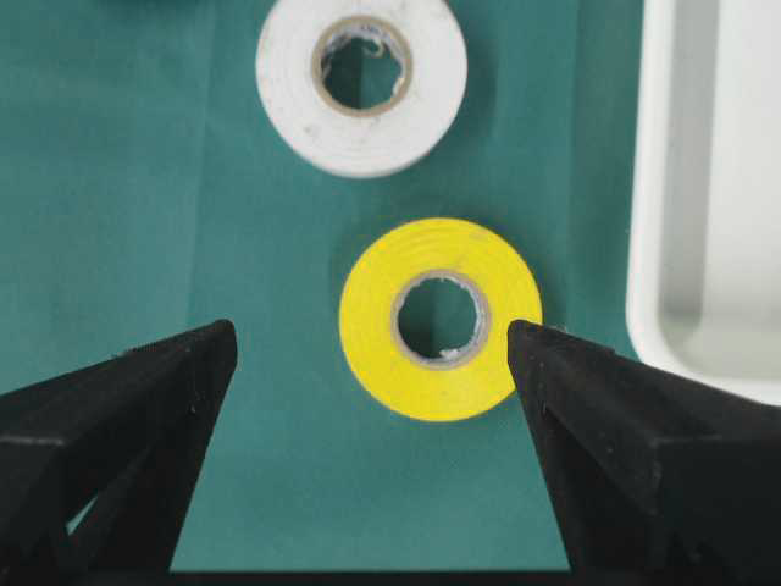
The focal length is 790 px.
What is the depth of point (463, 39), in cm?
27.3
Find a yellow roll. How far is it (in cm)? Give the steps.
Location: (438, 320)
Opposite edges: (397, 410), (476, 225)
Size in the image = √((476 - 397)² + (410 - 225)²) = 201 px
True size ≈ 7.2 cm
Distance = focal length · true size / size in the image = 790 · 7.2 / 201 = 28.3 cm
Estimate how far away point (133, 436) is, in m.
0.105
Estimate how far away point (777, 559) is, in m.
0.078
